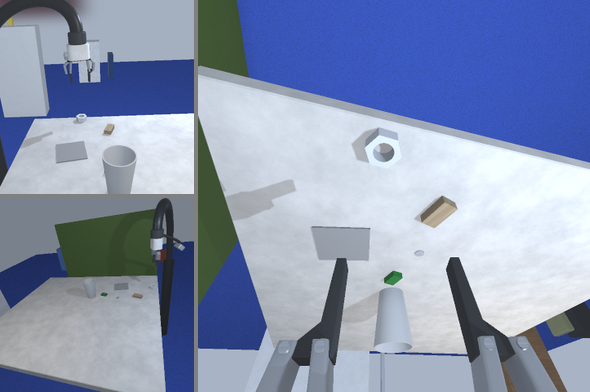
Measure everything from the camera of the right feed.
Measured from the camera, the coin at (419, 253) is 41 centimeters away.
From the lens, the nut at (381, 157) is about 26 centimeters away.
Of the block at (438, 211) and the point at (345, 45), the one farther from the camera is the point at (345, 45).
